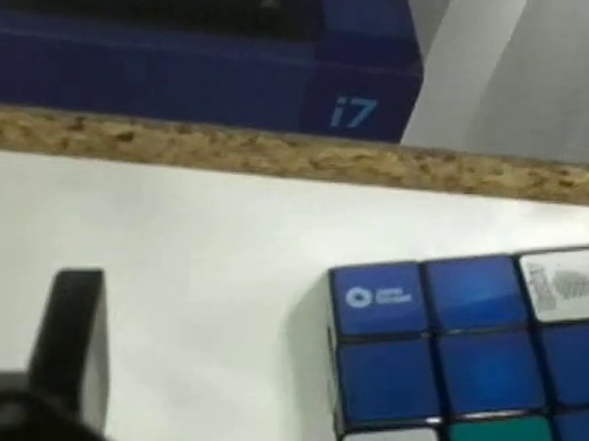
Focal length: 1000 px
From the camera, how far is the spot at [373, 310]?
201 mm

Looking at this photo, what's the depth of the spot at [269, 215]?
189 mm

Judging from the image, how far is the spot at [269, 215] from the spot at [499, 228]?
45 mm

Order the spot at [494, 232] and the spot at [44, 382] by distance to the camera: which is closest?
the spot at [44, 382]

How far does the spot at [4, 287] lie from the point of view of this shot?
195 mm

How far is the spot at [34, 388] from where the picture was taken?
119 mm

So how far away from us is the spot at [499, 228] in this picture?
199 mm

